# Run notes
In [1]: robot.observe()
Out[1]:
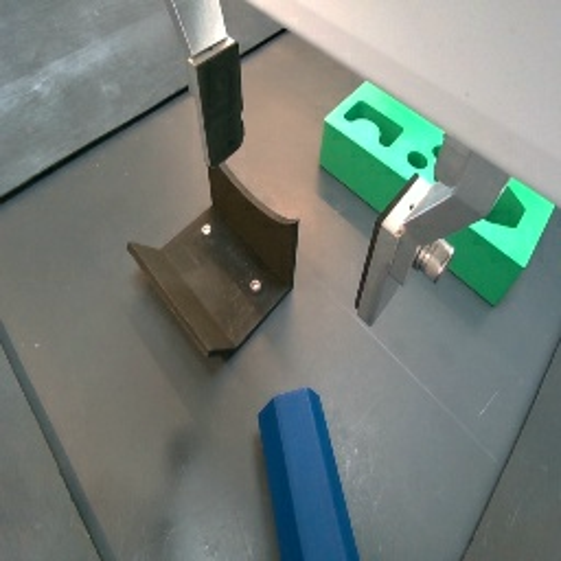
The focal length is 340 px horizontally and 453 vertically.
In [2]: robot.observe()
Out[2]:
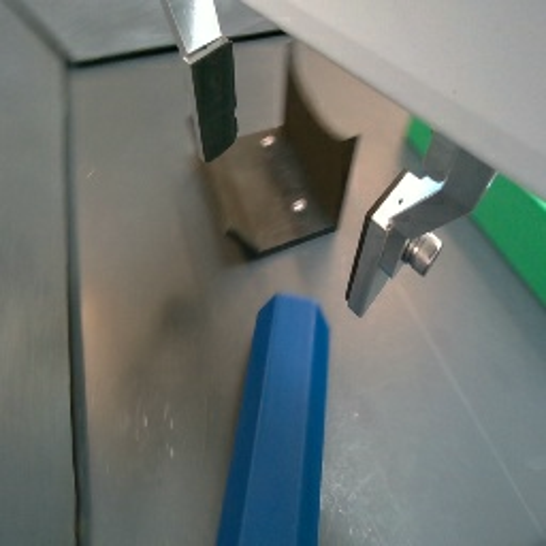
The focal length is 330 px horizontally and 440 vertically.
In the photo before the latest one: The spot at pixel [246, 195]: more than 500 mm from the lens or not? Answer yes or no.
No
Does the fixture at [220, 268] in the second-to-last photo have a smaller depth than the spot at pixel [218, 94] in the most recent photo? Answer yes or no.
No
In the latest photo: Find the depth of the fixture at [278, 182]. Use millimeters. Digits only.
318
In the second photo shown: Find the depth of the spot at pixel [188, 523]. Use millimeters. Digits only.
188
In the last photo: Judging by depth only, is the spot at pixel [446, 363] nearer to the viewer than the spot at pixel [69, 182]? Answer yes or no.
Yes
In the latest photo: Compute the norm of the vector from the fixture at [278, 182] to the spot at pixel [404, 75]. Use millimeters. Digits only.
255
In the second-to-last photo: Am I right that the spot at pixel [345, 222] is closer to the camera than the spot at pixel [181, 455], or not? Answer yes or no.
No
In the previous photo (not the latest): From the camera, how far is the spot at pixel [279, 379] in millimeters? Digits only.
301
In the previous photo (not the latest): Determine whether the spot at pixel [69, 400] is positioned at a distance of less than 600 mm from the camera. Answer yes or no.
Yes
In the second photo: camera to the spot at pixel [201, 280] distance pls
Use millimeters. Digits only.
269
